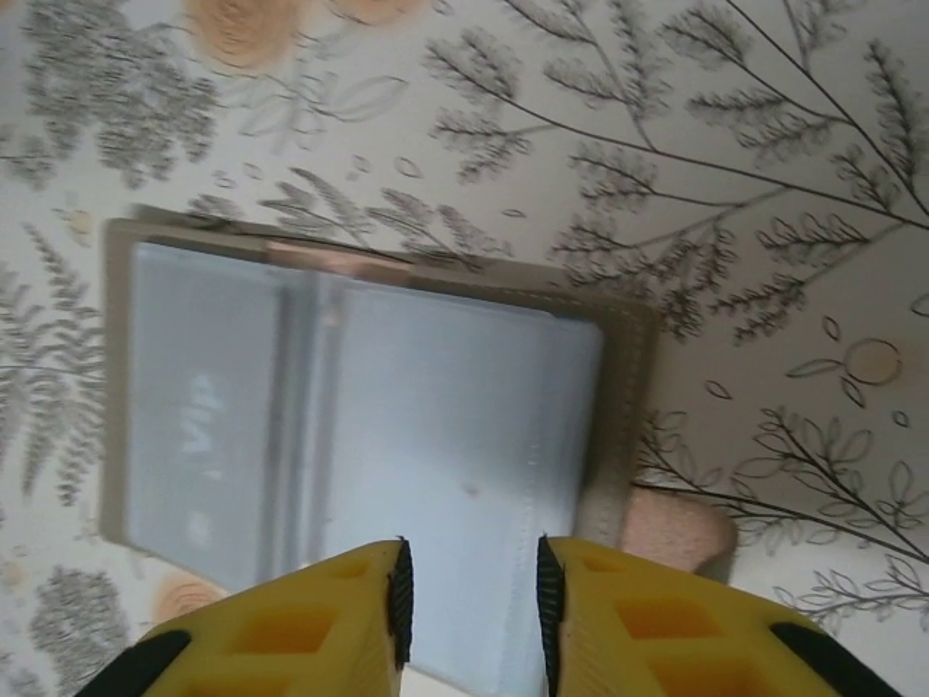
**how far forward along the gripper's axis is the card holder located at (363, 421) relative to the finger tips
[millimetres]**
Approximately 50 millimetres.

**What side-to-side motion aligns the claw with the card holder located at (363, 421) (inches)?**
Just about 1.1 inches left.

